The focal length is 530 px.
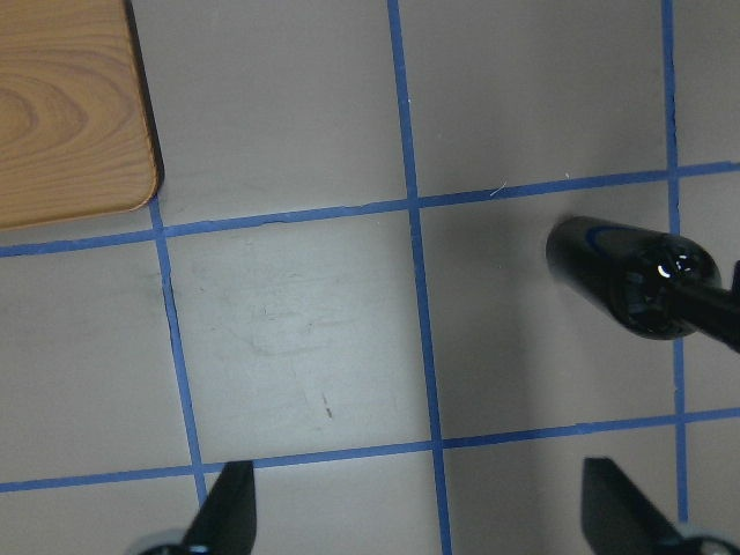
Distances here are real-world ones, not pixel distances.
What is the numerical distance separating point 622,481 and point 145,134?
1.588 ft

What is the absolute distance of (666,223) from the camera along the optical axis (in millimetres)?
501

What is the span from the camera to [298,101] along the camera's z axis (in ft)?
1.598

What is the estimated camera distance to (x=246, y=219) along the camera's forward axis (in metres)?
0.503

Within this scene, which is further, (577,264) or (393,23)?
(393,23)

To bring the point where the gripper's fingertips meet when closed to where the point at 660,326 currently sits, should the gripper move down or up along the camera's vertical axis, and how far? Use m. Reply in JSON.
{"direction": "up", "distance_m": 0.026}

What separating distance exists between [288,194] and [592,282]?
0.903ft

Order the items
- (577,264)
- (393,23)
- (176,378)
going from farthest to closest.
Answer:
(176,378), (393,23), (577,264)

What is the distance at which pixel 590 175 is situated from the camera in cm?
49.5

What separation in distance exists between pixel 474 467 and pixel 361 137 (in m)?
0.342

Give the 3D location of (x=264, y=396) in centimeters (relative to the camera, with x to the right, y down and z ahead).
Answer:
(-10.9, 11.8, 52.7)

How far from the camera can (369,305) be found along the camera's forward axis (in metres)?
0.513

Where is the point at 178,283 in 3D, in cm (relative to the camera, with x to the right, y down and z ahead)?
(-18.8, 0.7, 51.2)

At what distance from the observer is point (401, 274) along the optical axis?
20.04 inches

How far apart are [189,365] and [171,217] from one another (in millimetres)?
144

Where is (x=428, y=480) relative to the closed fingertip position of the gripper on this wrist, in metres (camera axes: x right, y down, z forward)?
(0.042, 0.147, 0.377)

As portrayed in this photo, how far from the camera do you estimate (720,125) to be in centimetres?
48.7

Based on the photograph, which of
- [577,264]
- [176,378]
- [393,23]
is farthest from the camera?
[176,378]

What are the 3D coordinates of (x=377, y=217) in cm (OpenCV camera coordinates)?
(0.2, -5.5, 50.2)

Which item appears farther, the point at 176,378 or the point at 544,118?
the point at 176,378

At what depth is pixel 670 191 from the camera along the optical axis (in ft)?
1.629

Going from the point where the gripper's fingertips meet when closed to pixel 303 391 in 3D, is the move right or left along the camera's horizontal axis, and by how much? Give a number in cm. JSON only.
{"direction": "left", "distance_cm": 8.2}

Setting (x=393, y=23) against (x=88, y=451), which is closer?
(x=393, y=23)

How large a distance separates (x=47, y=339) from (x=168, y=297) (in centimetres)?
12.7

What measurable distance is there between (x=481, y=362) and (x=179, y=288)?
30.0 cm

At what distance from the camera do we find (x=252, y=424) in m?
0.531

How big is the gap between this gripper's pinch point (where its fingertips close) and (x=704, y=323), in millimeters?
222
